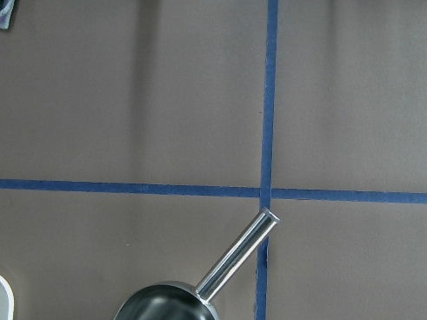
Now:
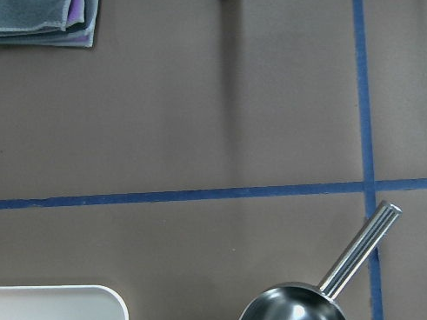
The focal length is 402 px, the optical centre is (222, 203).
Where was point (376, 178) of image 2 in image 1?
[272, 186]
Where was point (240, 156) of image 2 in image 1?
[143, 152]
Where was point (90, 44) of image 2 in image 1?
[5, 26]
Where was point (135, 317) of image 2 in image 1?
[21, 305]
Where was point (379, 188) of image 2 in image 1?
[274, 195]
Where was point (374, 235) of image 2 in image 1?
[251, 241]
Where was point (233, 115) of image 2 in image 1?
[140, 110]
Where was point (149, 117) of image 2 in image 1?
[57, 105]
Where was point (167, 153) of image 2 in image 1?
[71, 142]
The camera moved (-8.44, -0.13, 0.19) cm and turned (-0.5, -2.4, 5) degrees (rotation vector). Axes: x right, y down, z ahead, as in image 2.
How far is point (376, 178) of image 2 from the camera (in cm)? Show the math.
Match in image 1: (272, 186)
Lens distortion: small
Without the rotation = (272, 186) rotated by (0.5, 2.4, -5) degrees = (287, 177)
Parallax in x = 287 − 376 = -89 px
Pixels from centre = 287 − 222 = 65 px
Depth = (focal length × move right − pixels from centre × move ahead) ÷ parallax = (402 × (-8.44) − 65 × 0.19) ÷ (-89) = (-3392.88 − 12.35) ÷ (-89) = -3405.23 ÷ (-89) = 38.3 cm
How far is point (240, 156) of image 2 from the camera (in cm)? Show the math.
Match in image 1: (143, 152)
Lens distortion: small
Without the rotation = (143, 152) rotated by (0.5, 2.4, -5) degrees = (156, 155)
Parallax in x = 156 − 240 = -84 px
Pixels from centre = 156 − 222 = -66 px
Depth = (focal length × move right − pixels from centre × move ahead) ÷ parallax = (402 × (-8.44) − (-66) × 0.19) ÷ (-84) = (-3392.88 − (-12.54)) ÷ (-84) = -3380.34 ÷ (-84) = 40.2 cm
